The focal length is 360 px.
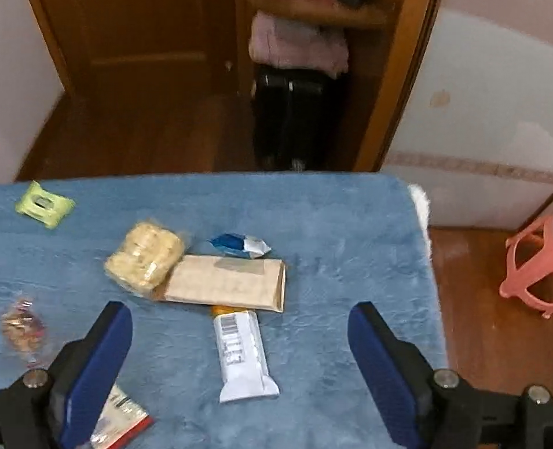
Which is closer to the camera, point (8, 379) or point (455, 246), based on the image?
point (8, 379)

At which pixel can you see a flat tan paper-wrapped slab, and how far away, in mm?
[227, 285], 333 mm

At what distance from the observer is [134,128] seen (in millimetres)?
1380

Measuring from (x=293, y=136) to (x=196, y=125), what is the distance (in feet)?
1.569

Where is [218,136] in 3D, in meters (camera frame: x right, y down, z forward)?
(-0.230, -0.353, 1.371)

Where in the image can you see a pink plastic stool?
(552, 261)

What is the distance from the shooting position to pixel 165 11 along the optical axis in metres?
1.140

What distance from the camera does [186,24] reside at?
47.16 inches

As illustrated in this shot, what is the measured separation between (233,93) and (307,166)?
1.730ft

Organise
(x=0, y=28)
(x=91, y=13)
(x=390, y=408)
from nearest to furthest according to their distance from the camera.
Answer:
(x=390, y=408) < (x=0, y=28) < (x=91, y=13)

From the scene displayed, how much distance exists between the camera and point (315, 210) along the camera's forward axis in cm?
41.7

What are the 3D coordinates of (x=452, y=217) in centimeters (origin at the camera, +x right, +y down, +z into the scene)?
(63.7, -1.9, 116.7)

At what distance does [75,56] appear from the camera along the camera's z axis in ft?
4.183

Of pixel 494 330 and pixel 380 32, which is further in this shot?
pixel 494 330

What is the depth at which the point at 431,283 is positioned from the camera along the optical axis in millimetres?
377

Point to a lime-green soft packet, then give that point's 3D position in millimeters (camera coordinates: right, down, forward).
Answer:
(44, 205), at (-296, -22, 384)

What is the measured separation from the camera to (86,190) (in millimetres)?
415

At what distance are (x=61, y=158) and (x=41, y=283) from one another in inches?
46.36

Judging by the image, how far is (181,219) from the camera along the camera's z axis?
0.401m

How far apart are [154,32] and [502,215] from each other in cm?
153.6
